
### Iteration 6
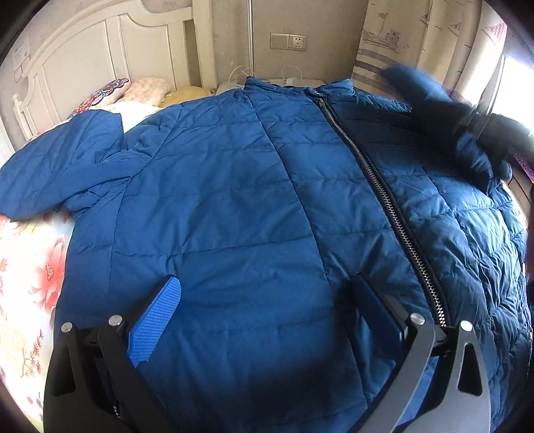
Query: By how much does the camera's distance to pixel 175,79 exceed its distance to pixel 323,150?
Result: roughly 23.2 in

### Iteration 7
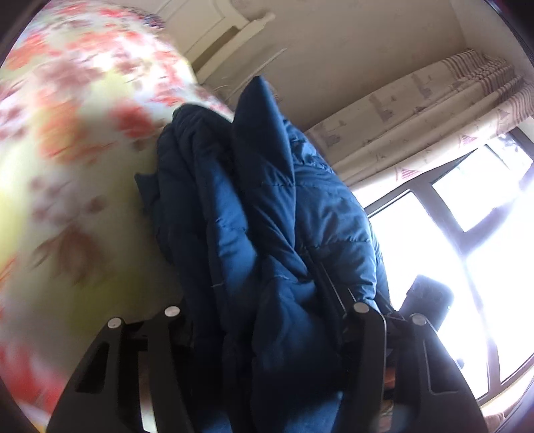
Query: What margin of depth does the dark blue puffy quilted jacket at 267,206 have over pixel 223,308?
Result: roughly 0.8 in
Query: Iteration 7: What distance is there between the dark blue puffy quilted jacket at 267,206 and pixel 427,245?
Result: roughly 46.5 in
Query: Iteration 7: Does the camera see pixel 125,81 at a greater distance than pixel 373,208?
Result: no
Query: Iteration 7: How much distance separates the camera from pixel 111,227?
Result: roughly 5.4 in
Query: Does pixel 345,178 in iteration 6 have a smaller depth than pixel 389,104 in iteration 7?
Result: yes
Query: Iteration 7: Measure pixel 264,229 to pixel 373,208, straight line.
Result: roughly 50.6 in
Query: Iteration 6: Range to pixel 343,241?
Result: roughly 4.2 in
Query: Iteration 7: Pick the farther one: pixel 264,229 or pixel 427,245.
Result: pixel 427,245
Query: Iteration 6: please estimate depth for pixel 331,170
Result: roughly 5.6 in
